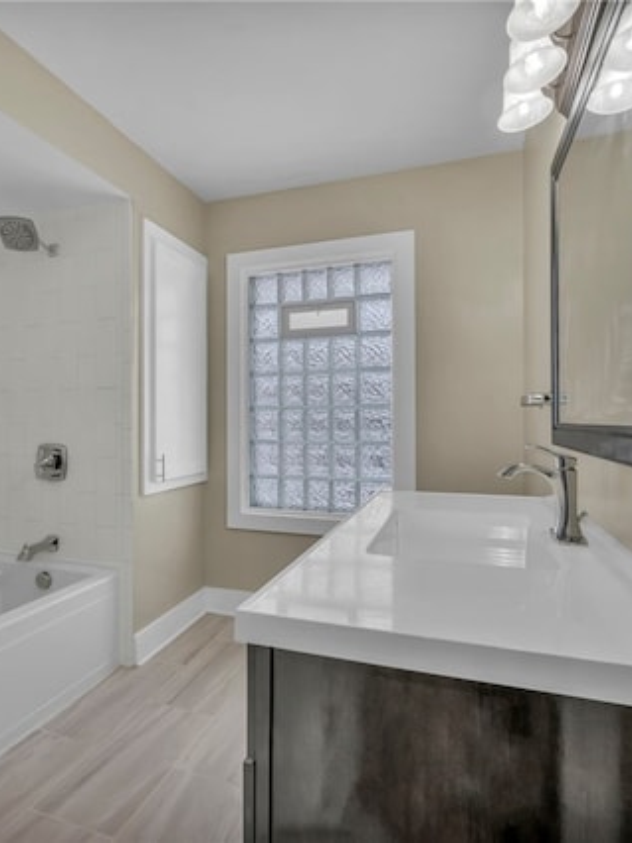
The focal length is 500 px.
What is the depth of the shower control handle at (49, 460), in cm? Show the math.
Opposite edges: (51, 442), (51, 481)
True span: about 18.9 cm
Span in pixels = 481 - 442 = 39 px
Distance = focal length * true span / span in pixels = 500 * 18.9 / 39 = 242.3 cm
